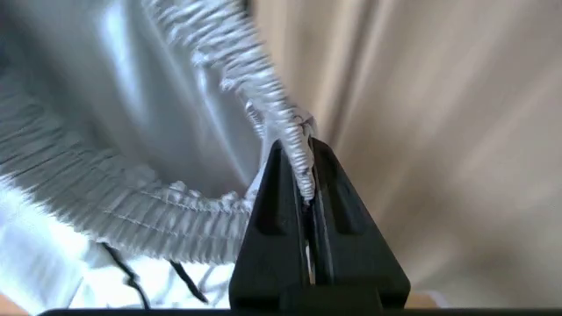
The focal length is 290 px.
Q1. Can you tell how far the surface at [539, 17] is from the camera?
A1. 39.9 cm

